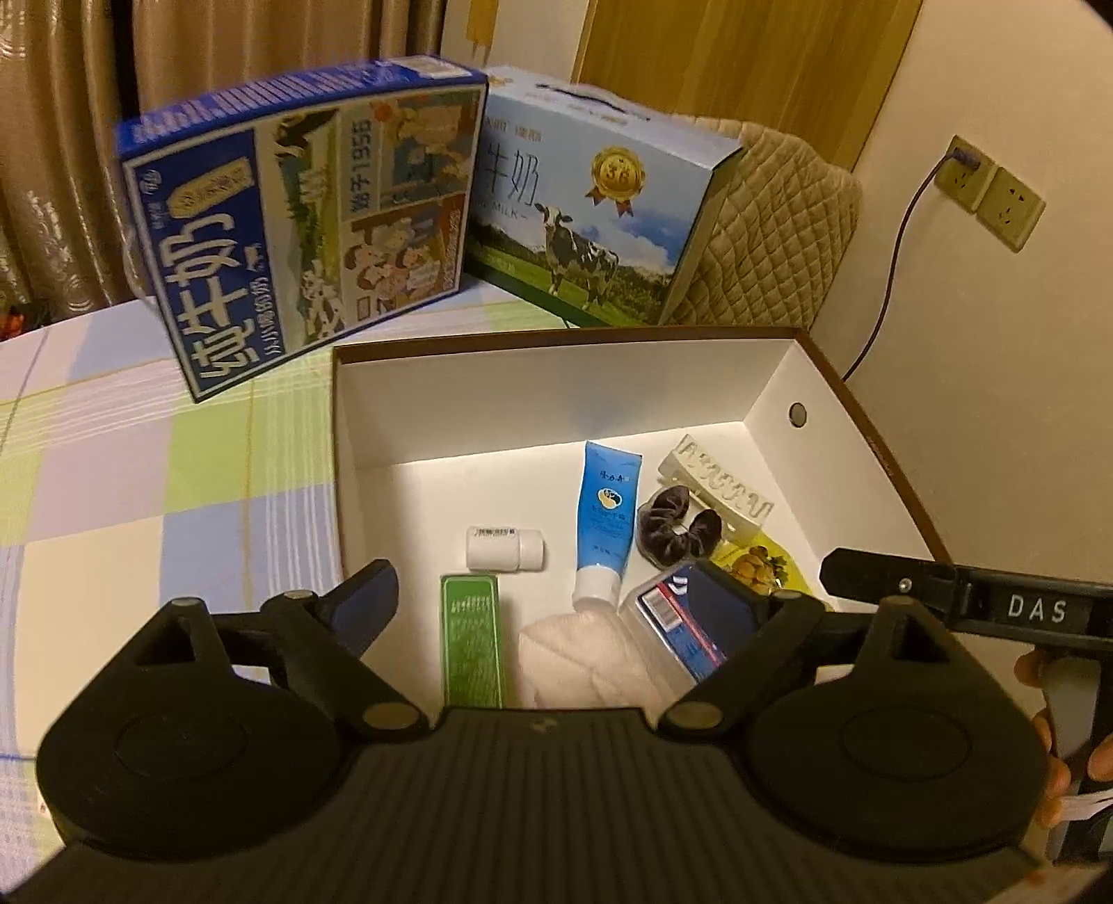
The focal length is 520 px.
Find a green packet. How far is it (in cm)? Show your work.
Pixel: (469, 635)
Endpoints: (441, 642), (500, 640)
Apparent size = sqrt((500 - 441)^2 + (642 - 640)^2) = 59 px
Physical size ≈ 2.9 cm
Distance = focal length * physical size / apparent size = 520 * 2.9 / 59 = 25.6 cm
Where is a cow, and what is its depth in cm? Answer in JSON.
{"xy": [570, 252], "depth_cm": 44.9}
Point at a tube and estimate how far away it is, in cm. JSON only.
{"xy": [609, 491], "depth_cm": 37.6}
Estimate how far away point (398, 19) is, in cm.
83.7
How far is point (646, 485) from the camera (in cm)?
39.3
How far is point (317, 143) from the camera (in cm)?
28.5
